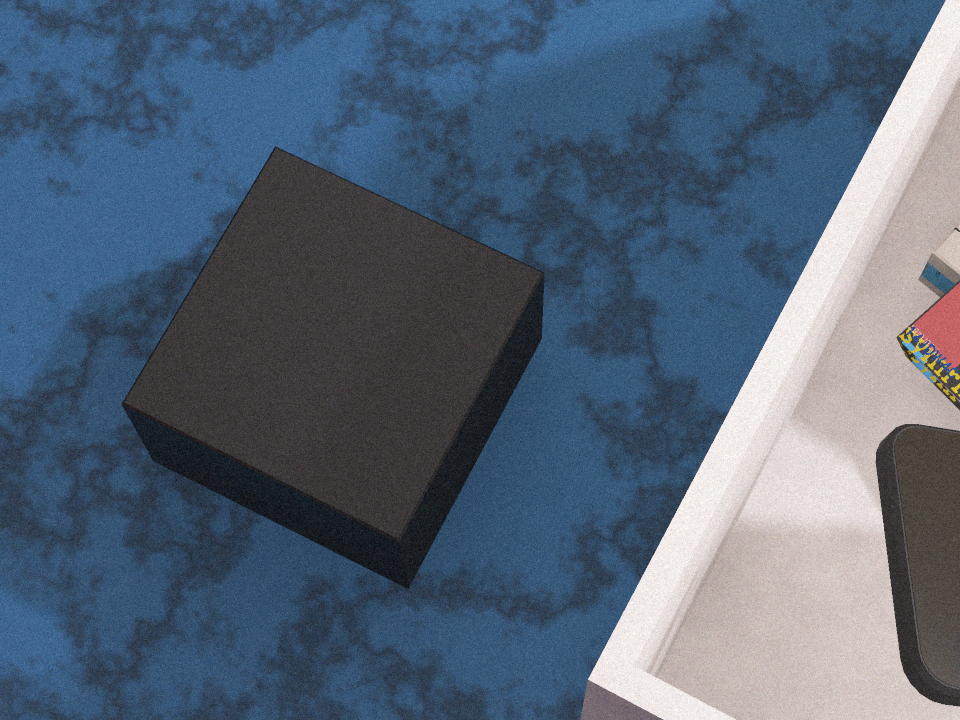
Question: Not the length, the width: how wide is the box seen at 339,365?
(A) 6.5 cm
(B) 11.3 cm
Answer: B

